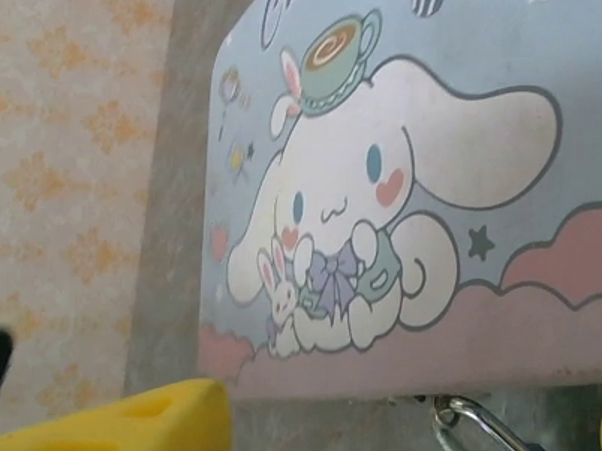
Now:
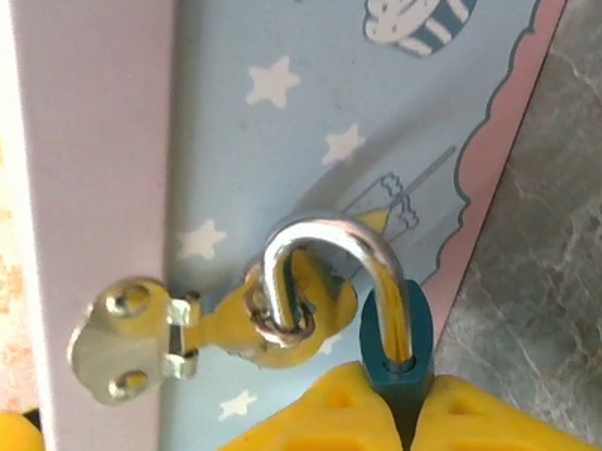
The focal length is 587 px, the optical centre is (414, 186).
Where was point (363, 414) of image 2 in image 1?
moved
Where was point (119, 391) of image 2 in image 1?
moved
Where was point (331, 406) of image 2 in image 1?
moved
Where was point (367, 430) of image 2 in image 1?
moved
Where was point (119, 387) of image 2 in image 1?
moved
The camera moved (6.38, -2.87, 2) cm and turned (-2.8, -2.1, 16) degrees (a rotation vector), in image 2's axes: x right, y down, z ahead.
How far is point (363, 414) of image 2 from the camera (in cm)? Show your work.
Same point in image 1: it moved, so can't triangulate
Estimated depth ≈ 7.8 cm
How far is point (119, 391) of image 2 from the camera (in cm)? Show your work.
Same point in image 1: it moved, so can't triangulate
Estimated depth ≈ 8.2 cm
